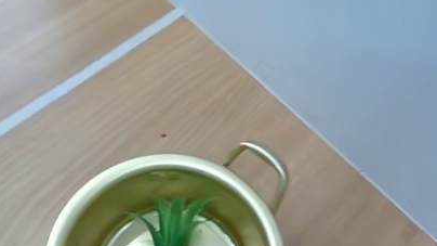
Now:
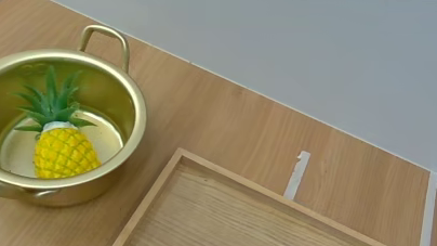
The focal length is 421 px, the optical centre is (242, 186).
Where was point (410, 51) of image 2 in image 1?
out of view
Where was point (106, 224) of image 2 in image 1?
out of view
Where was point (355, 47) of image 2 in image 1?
out of view
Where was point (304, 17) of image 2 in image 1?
out of view
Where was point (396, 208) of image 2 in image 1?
out of view
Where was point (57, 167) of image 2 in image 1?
out of view
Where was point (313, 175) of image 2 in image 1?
out of view
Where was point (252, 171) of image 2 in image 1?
out of view
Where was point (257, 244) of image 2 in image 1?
out of view
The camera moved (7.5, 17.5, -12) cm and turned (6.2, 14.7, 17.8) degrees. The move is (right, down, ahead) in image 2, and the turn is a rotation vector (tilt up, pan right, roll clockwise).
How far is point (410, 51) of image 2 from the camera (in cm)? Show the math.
Same point in image 1: out of view, so can't triangulate
Estimated depth ≈ 42.0 cm
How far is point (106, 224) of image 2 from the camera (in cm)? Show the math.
Same point in image 1: out of view, so can't triangulate
Estimated depth ≈ 40.7 cm
